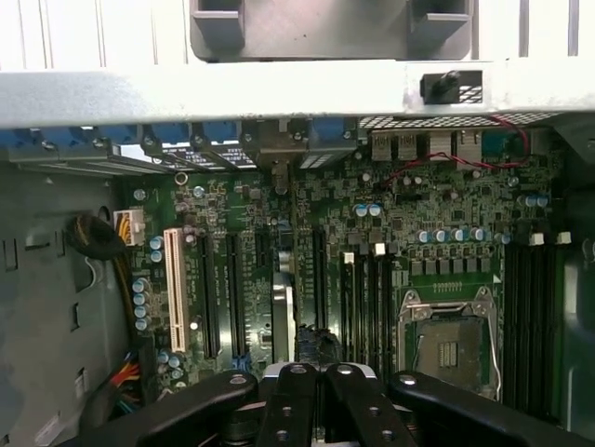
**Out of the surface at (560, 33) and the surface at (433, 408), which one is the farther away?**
surface at (560, 33)

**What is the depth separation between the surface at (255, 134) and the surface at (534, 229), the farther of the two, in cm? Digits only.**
12.0

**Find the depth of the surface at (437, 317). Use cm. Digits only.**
27.2

